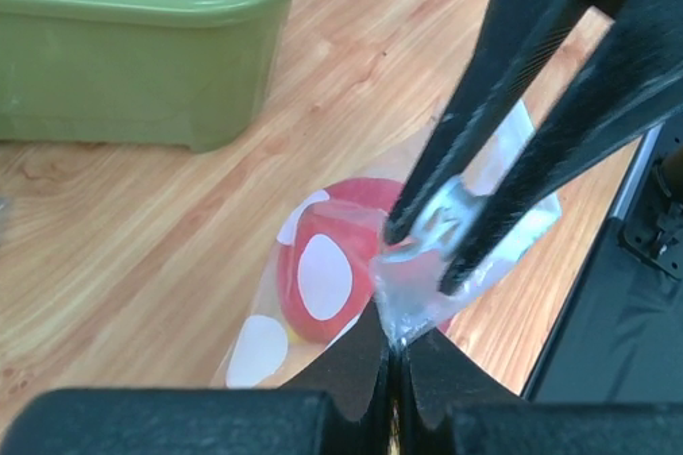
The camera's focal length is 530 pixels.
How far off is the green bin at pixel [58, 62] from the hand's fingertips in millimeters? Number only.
227
